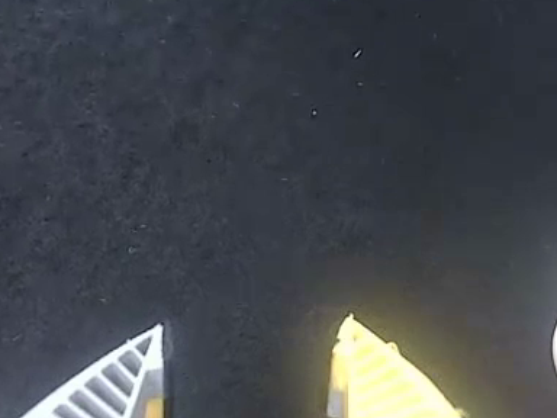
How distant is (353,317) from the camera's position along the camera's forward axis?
21.0 cm

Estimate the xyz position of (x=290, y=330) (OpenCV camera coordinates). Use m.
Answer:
(0.004, 0.038, 0.203)

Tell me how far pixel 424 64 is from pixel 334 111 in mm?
44

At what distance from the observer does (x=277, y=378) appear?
196 millimetres

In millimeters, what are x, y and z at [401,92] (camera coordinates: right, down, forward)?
(45, -43, 249)

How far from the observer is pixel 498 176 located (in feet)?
0.81

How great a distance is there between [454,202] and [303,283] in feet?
0.21

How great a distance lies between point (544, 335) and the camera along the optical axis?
22.5cm

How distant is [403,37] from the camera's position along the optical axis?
26.0 centimetres

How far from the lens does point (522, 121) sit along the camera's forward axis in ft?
0.85

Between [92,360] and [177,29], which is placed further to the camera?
[177,29]

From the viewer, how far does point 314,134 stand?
0.23m

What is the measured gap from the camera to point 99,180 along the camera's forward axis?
0.20 metres

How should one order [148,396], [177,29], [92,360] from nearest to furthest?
[148,396]
[92,360]
[177,29]

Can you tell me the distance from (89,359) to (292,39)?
0.14 metres

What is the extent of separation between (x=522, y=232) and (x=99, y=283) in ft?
0.48

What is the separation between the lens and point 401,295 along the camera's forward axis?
21.8cm

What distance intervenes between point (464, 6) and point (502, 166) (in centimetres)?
7.0

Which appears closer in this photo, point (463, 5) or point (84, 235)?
point (84, 235)

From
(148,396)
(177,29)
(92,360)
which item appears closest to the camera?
(148,396)

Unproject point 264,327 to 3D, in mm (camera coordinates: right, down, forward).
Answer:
(-4, 36, 201)
